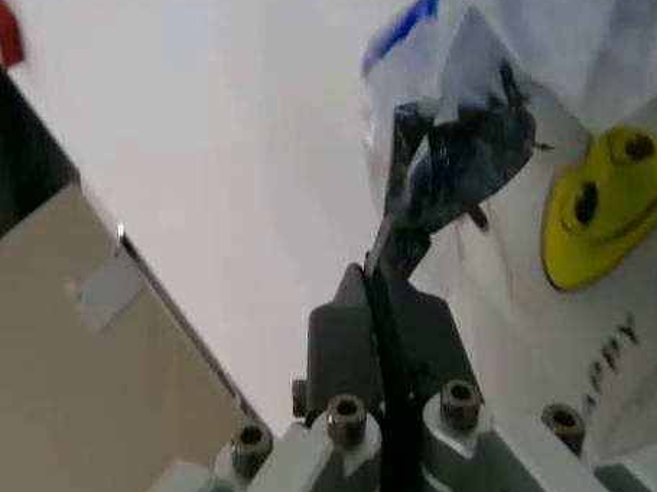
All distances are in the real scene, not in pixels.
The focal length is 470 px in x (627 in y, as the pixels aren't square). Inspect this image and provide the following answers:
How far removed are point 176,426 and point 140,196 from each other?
1.467 metres

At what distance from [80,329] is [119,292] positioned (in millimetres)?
213

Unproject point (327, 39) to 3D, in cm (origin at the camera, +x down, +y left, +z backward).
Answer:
(-14.5, 0.2, -44.9)

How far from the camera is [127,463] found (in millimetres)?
1959

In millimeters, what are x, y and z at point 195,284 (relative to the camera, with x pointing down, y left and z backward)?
(53, 241, -836)

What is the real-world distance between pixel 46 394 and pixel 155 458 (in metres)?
0.505

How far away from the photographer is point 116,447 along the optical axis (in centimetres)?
196.5

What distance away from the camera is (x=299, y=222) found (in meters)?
0.583

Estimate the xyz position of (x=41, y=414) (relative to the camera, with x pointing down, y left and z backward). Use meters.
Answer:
(0.538, 1.225, -1.915)

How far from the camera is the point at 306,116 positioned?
50.3 centimetres

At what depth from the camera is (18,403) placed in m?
1.905

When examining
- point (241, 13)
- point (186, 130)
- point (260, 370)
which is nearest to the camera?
point (241, 13)

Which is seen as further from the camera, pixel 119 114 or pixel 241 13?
pixel 119 114

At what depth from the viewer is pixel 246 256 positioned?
69.1 centimetres

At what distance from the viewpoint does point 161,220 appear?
81.7cm

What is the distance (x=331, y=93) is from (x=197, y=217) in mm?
346

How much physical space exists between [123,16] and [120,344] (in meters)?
1.727

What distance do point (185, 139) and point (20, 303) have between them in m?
1.842

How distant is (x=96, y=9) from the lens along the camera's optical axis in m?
0.673

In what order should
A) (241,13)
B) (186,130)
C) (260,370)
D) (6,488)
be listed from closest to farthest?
(241,13)
(186,130)
(260,370)
(6,488)

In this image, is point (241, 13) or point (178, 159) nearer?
point (241, 13)

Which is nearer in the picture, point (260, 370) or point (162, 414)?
point (260, 370)

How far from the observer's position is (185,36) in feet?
1.877
